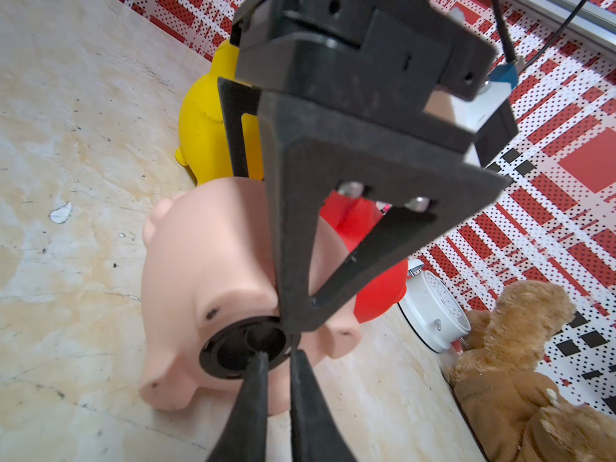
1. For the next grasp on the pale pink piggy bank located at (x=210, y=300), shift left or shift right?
Left.
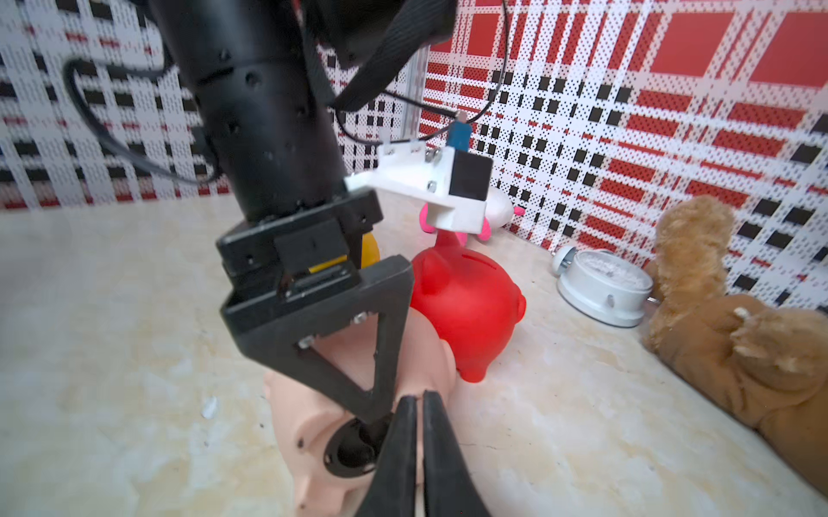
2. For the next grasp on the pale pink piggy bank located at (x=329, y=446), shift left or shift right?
Left.
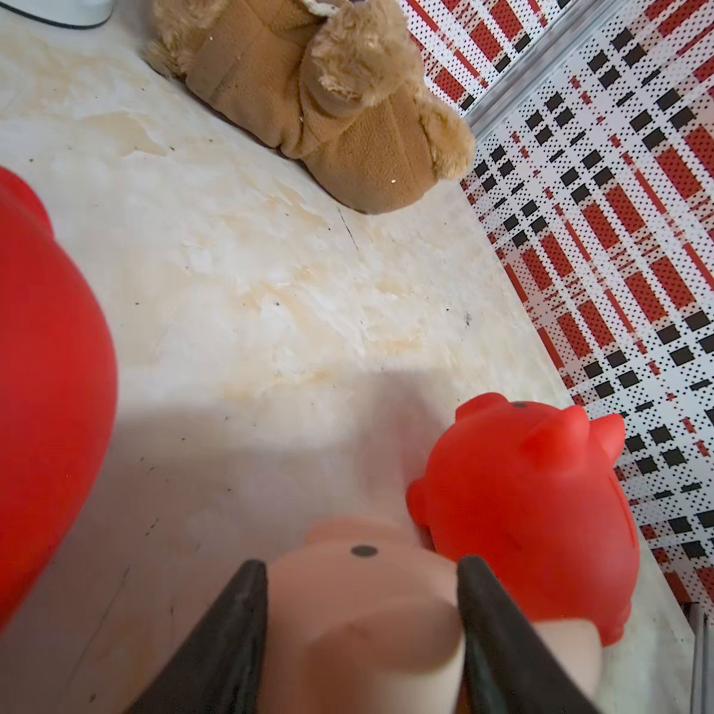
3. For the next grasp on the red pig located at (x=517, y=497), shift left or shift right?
Right.
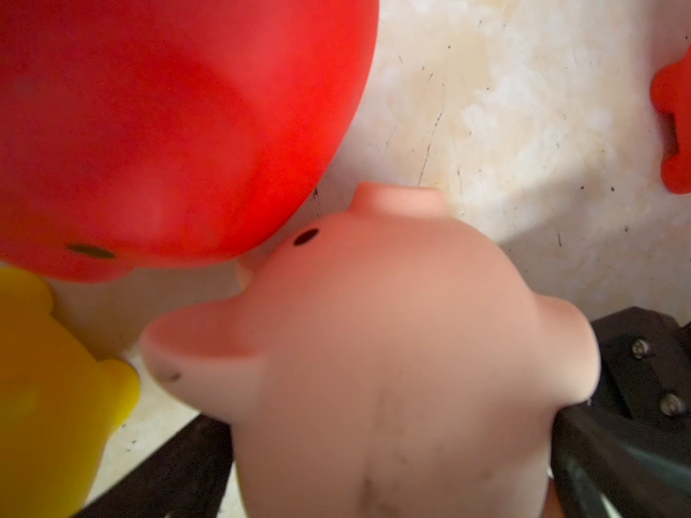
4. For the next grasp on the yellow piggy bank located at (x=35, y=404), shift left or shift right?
Left.
